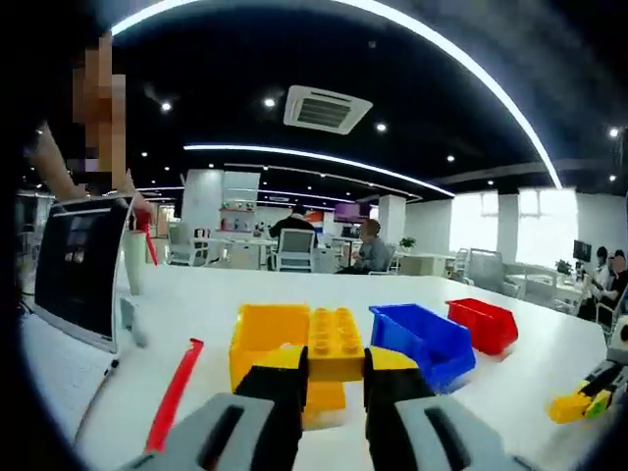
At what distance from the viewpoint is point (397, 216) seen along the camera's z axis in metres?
5.893

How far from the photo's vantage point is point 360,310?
55.7 centimetres

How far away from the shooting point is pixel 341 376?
97 mm

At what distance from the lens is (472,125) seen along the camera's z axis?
6.834 feet

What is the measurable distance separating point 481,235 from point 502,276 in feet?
10.420

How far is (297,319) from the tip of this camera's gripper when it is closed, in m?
0.206

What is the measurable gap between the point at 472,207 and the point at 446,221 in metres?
0.852

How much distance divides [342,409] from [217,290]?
1.748 ft

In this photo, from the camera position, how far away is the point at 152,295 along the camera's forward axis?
0.416 m

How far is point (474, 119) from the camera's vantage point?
6.340ft

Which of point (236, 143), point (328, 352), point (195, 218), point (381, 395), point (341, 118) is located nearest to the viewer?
point (381, 395)

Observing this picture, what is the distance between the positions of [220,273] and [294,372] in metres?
0.858

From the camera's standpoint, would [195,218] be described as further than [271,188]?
No

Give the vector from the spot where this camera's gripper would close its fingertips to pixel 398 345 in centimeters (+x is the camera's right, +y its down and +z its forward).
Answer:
(10.4, 8.3, 14.3)

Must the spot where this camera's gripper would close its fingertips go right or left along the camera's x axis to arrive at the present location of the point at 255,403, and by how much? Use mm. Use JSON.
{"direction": "left", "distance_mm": 22}

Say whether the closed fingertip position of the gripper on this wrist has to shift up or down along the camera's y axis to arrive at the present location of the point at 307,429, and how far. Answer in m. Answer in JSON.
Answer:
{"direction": "down", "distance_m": 0.133}

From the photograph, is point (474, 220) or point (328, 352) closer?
point (328, 352)

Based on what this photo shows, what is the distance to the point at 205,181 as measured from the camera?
12.982ft

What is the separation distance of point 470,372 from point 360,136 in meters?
3.699

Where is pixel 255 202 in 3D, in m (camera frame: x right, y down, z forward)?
(-1.397, -0.975, 3.707)

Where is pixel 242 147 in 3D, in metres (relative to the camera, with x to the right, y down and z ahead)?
(-1.644, -2.028, 3.348)

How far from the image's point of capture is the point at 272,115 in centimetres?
249.2

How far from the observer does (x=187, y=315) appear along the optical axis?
371 millimetres

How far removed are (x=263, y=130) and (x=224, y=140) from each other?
2.861 ft

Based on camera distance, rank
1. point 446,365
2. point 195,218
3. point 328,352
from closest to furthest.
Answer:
point 328,352
point 446,365
point 195,218

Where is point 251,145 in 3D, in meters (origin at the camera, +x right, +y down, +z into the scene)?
(-1.463, -2.048, 3.355)
